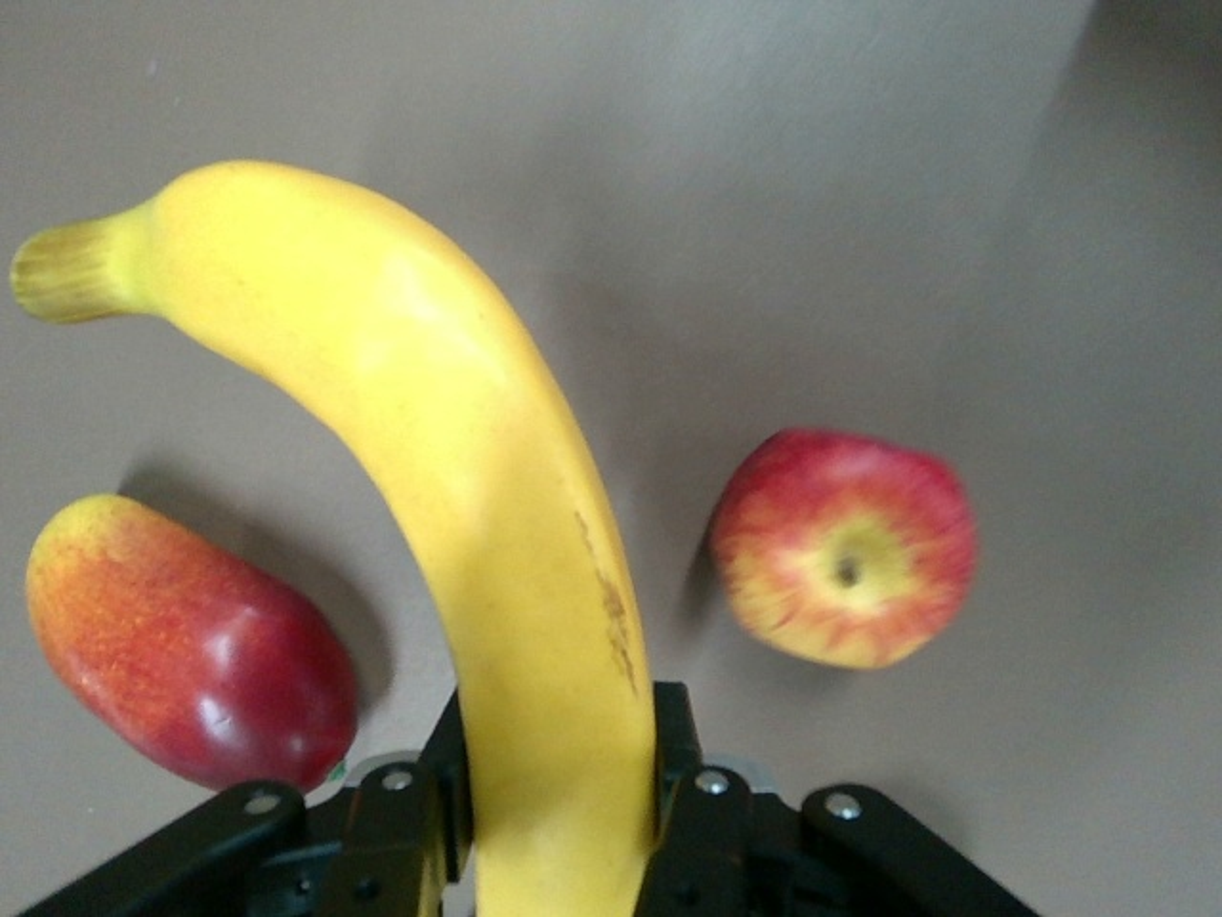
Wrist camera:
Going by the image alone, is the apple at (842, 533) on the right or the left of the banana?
Right
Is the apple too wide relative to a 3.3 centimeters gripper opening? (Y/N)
Y
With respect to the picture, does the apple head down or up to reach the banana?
Up
